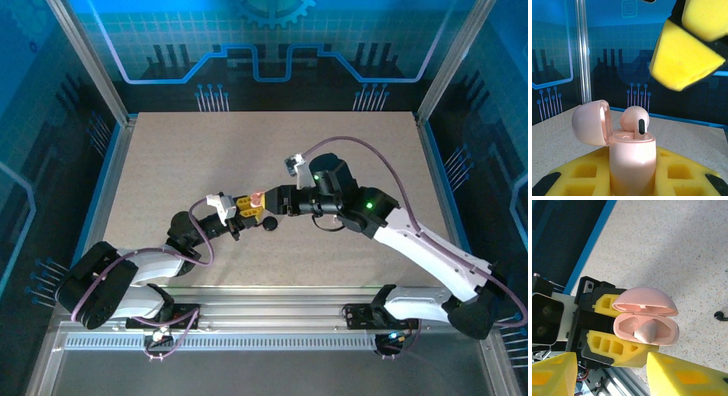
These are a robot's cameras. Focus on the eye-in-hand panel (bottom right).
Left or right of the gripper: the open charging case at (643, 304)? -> Right!
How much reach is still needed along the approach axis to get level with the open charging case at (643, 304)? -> Approximately 39mm.
